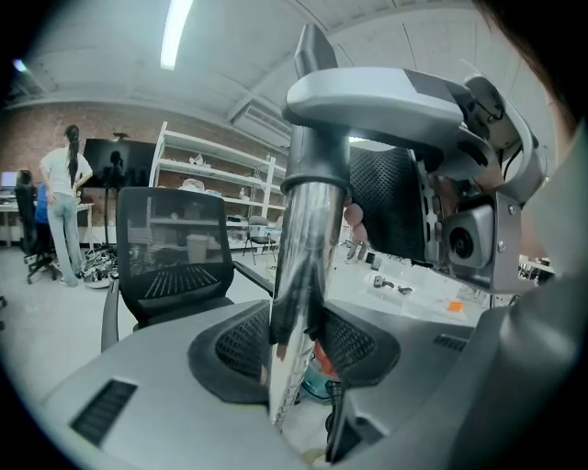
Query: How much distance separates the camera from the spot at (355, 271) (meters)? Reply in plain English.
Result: It's roughly 2.85 m from the lens.
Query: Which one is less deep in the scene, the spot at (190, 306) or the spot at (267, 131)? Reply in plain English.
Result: The spot at (190, 306) is the nearer one.
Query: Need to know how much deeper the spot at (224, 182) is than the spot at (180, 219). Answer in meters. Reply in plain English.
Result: Just about 2.25 m.
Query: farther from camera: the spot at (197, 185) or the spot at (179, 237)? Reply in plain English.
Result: The spot at (197, 185) sits farther back.
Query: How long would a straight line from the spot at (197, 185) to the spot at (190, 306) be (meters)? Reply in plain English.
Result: approx 2.16 m
